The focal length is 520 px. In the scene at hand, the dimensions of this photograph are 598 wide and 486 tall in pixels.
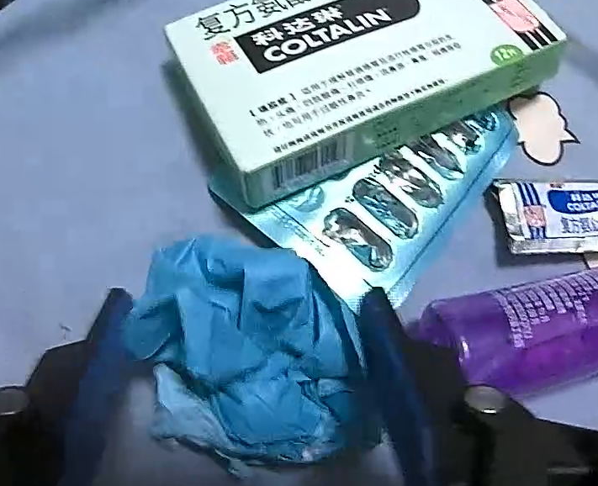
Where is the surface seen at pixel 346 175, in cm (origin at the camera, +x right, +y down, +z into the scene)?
(1.4, -2.0, 15.4)

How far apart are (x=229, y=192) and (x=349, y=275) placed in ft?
0.14

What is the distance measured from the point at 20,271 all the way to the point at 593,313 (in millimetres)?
165

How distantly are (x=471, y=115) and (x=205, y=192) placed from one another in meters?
0.09

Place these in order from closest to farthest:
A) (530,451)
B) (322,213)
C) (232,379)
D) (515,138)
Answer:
(530,451)
(232,379)
(322,213)
(515,138)

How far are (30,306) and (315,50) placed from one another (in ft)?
0.38

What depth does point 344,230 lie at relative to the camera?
0.15 meters

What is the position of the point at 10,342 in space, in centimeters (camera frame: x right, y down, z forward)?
(-8.3, 3.1, 13.3)

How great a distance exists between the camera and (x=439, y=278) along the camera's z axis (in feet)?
0.51

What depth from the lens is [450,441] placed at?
3.03 inches

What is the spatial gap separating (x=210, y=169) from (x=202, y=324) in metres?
0.06

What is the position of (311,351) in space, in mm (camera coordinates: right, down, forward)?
(3, 26, 122)

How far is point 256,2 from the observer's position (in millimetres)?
162

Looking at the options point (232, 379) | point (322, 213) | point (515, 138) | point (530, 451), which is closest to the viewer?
point (530, 451)

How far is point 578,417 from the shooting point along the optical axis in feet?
0.47

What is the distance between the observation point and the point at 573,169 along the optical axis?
175 millimetres

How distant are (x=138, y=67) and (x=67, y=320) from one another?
3.54 inches

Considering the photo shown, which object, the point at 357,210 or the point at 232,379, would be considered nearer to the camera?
the point at 232,379

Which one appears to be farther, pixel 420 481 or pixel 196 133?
pixel 196 133

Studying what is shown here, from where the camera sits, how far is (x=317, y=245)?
0.485ft

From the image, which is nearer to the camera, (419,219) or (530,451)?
(530,451)

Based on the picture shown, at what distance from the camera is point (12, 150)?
0.15 m

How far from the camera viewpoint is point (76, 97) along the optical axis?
6.33 inches
